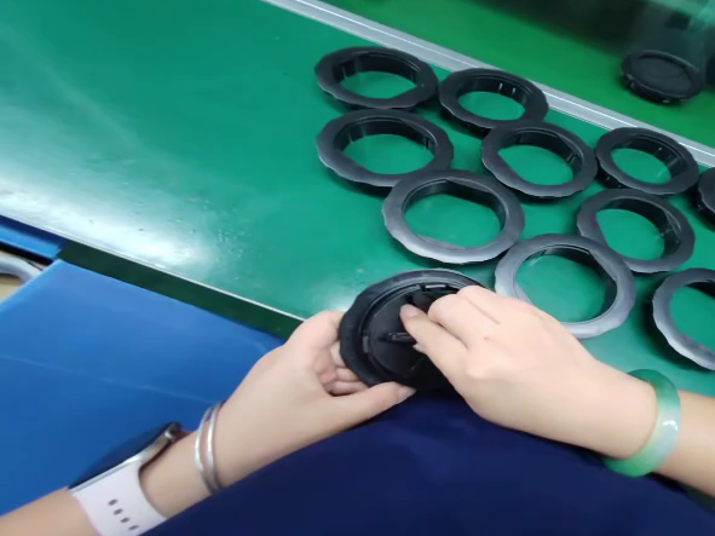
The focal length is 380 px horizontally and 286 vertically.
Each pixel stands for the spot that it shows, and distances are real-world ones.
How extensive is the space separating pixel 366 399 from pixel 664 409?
0.583 ft

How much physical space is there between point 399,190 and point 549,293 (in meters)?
0.17

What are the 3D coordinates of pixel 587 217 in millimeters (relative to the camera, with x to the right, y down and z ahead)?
(202, -62, 300)

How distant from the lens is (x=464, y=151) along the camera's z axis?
0.37m

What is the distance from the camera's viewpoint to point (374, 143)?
0.38 meters

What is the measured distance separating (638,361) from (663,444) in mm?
125

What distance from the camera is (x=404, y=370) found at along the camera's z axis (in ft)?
0.88

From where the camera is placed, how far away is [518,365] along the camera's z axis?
0.18 metres

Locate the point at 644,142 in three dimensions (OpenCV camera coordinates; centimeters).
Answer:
(30.2, -18.5, 33.6)

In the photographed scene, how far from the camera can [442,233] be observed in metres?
0.34

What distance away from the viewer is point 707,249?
0.978ft

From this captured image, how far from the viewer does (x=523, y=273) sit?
30.2 centimetres

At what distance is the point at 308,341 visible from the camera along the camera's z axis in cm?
25.3

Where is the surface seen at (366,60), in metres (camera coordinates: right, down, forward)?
(0.011, -0.285, 0.415)

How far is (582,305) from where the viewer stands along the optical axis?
29.1cm
